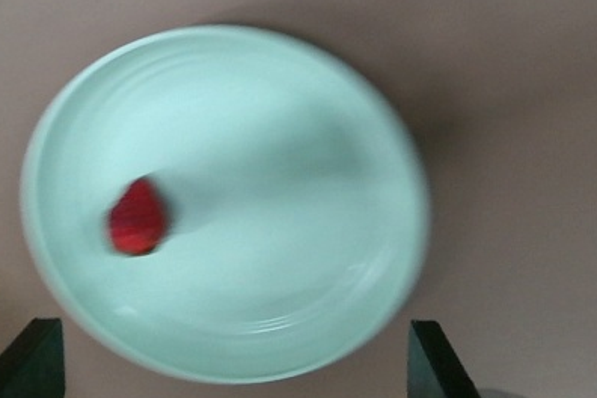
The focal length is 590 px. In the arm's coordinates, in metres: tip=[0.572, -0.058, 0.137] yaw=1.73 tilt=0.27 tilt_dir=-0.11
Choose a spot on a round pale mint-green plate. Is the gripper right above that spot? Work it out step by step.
Round pale mint-green plate: at (285, 180)
Spot straight below the gripper: (273, 142)
Gap right in the image ≈ 0.006 m
Gap up in the image ≈ -0.020 m
Image right, in the arm's axes = (cos(yaw), sin(yaw)) = (cos(1.73), sin(1.73)) = (-0.159, 0.987)
Image up, in the arm's axes = (-sin(yaw), cos(yaw)) = (-0.987, -0.159)
Move = gap right * image right + gap up * image up = 0.006 * (-0.159, 0.987) + (-0.020) * (-0.987, -0.159) = (0.019, 0.009) m
Goal = tip + move = (0.572, -0.058) + (0.019, 0.009) = (0.591, -0.049) m
Distance to move = sqrt(0.019^2 + 0.009^2) = 0.021 m
Lined up (within 0.02 m)? 0.021 >= 0.02, so no
